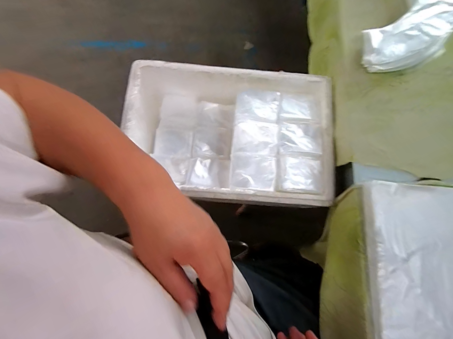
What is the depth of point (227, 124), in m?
0.39
